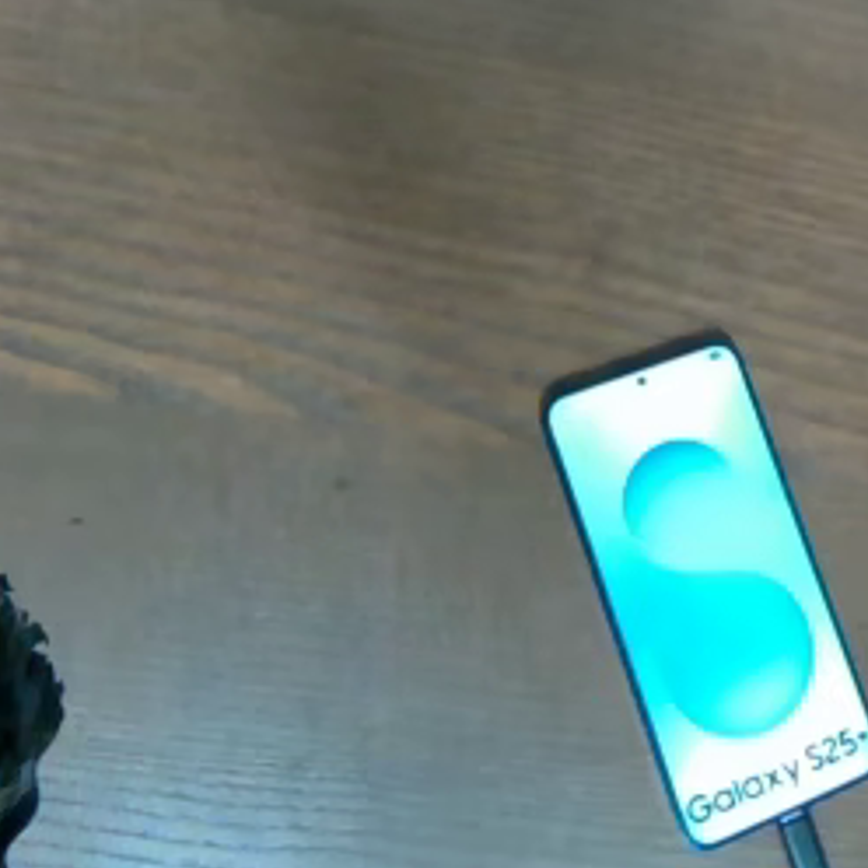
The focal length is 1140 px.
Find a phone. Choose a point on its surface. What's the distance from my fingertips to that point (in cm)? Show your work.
Where the fingertips would meet: at (590, 672), depth: about 9.5 cm
Phone: at (656, 432), depth: about 39.8 cm
Ahead = object depth - fingertip depth = 39.8 - 9.5 = 30.3 cm
Right of the fingertips: about 2.0 cm
Down from the fingertips: about 2.3 cm
Distance = sqrt(ahead^2 + right^2 + down^2) = sqrt(30.3^2 + 2.0^2 + 2.3^2) = 30.5 cm
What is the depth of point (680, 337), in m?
0.418
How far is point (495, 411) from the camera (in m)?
0.398
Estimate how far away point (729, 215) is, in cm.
43.3
